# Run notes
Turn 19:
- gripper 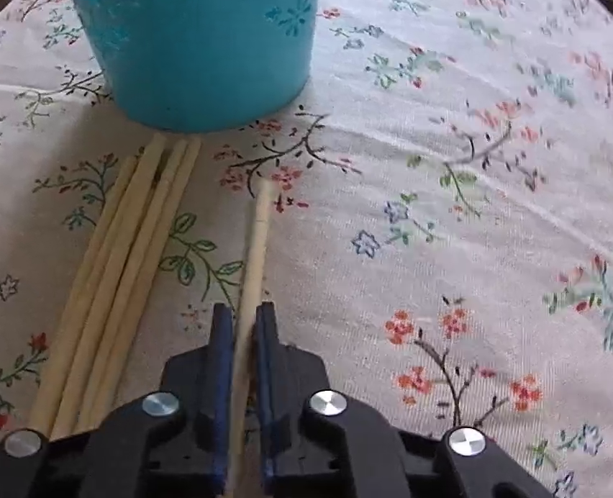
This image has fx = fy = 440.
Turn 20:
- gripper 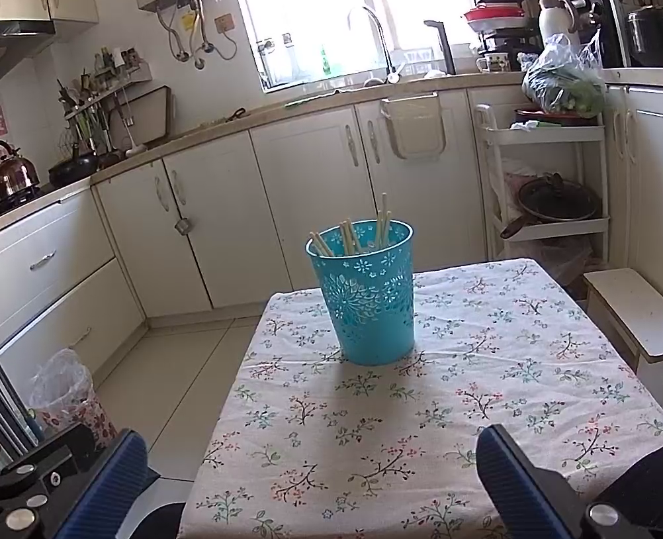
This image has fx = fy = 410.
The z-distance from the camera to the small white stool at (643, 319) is 690 millimeters.
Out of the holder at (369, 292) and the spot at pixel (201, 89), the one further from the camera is the spot at pixel (201, 89).
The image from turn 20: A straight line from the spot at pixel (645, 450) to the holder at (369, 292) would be 347 millimeters long.
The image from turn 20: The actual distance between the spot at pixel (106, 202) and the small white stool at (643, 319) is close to 1861 millimeters.
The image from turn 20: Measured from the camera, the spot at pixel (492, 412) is 385 millimeters away.
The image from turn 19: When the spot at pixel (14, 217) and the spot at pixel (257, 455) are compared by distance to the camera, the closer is the spot at pixel (257, 455).
